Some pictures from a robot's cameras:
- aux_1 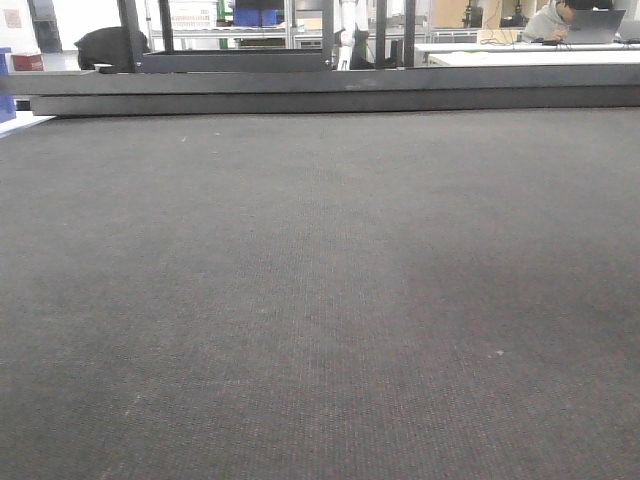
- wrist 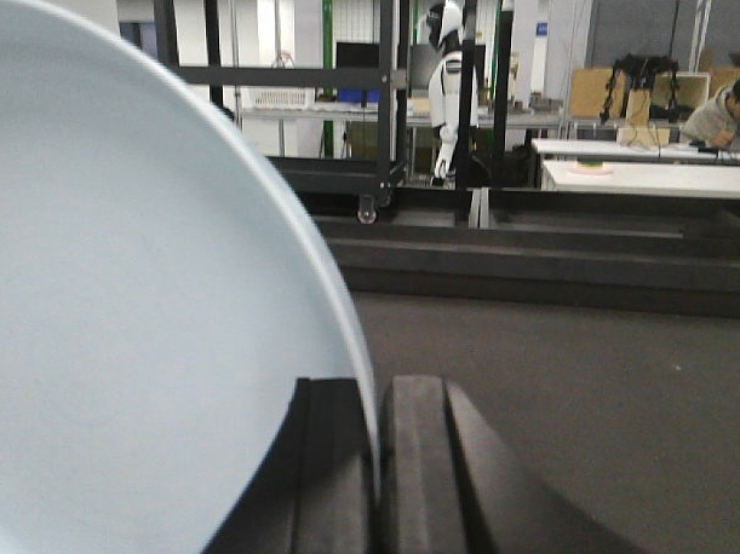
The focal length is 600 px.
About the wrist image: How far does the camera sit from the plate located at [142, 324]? Approximately 14.2 centimeters.
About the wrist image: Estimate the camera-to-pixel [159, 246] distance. I'd estimate 13.8 centimeters.
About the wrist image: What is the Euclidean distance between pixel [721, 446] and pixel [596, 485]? Around 15.2 centimeters.
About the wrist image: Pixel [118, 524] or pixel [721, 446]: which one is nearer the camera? The closer one is pixel [118, 524].
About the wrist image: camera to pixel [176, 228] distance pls Around 13.6 centimeters.
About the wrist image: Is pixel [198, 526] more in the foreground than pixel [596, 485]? Yes
